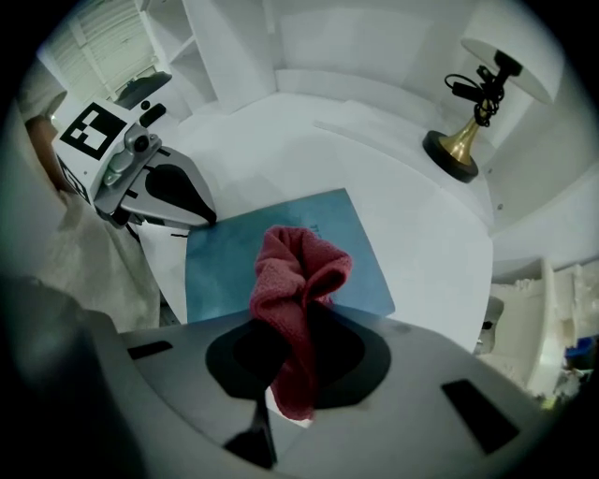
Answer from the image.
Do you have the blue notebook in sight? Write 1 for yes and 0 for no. 1
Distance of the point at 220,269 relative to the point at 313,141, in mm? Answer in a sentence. It's about 247 mm.
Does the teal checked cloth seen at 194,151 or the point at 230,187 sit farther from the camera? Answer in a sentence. I can't see the teal checked cloth here.
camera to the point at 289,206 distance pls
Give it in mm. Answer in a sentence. The point at 289,206 sits about 165 mm away.
